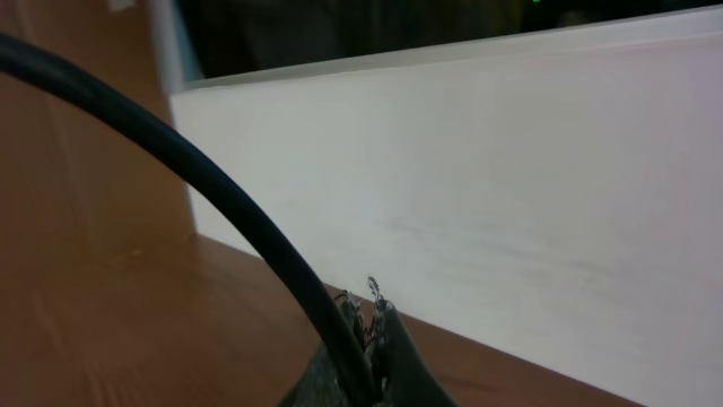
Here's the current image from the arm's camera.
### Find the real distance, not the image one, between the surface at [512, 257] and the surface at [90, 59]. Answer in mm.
~859 mm

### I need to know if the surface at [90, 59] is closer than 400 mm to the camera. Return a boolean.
false

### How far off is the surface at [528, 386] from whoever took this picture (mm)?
~416 mm

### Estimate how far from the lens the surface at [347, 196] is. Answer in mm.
~575 mm

